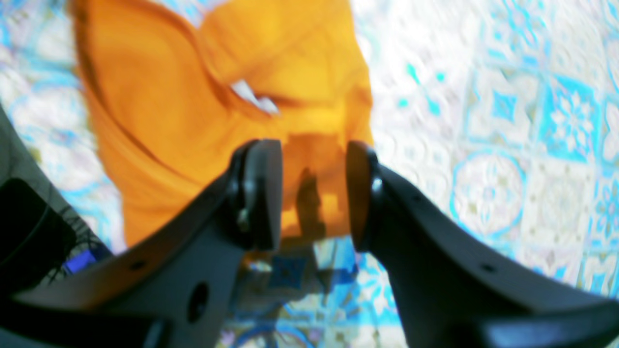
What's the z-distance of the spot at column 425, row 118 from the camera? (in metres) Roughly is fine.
approximately 0.24 metres

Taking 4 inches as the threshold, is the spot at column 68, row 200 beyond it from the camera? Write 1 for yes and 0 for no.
1

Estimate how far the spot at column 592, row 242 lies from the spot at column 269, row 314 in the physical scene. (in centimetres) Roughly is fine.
approximately 35 centimetres

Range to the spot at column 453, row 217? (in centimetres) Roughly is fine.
approximately 25 centimetres

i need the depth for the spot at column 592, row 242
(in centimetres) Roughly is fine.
approximately 29 centimetres

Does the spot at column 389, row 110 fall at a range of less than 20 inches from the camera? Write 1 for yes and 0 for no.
1

